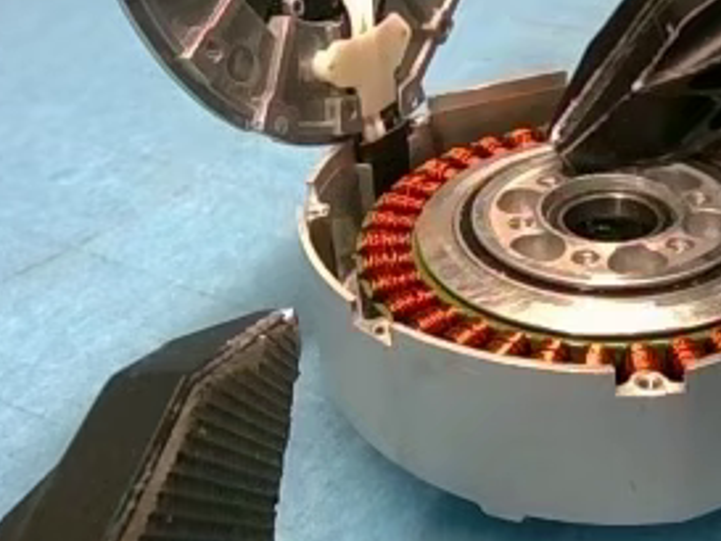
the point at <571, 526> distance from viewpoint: 14.7 centimeters.
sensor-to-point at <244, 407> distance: 9.3 centimeters.
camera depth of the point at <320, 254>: 16.2 centimeters.
